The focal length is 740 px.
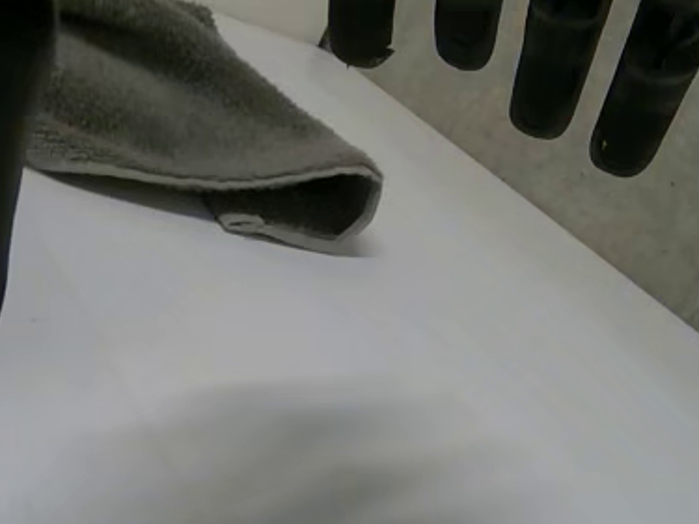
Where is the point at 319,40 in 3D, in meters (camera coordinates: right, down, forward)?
(-0.039, -0.282, 0.959)

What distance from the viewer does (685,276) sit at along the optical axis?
2.113ft

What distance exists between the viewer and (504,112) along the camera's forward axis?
2.569 feet

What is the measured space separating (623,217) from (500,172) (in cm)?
14.3

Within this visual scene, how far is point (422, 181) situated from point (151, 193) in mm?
298

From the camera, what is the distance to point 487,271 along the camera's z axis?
0.524 meters

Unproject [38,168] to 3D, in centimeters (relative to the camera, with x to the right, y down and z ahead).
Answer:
(-15.8, -4.7, 37.2)

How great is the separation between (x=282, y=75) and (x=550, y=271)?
0.331 metres

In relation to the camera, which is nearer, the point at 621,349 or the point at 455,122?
the point at 621,349

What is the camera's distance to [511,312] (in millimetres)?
479

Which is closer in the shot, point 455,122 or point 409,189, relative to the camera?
point 409,189

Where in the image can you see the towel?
[168,122]

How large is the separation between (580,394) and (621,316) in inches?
7.04

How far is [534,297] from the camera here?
20.57 inches

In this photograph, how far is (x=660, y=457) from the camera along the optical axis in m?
0.399

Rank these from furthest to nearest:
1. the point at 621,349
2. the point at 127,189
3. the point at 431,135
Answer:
the point at 431,135 > the point at 621,349 > the point at 127,189

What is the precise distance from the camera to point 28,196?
13.37 inches

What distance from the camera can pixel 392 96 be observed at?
2.931 ft
